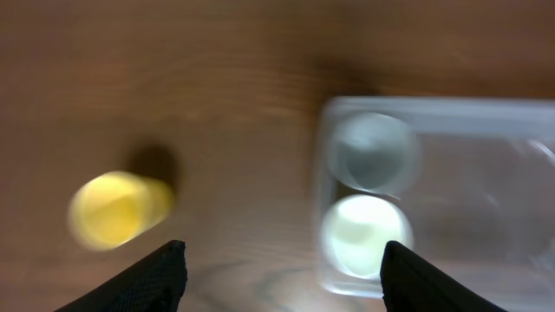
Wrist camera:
**Question:** With the camera turning leftward, would whatever is at the centre of the current view leave the shot later or earlier than the yellow cup?
**Answer:** Earlier

**Question:** Which way must the camera pan, right or left, for the container @ x=474, y=203 to leave the frame without ever passing the middle?
**Answer:** Left

**Question:** Turn this picture through a half turn: is the yellow cup then on the left or right of it?
**Answer:** Right

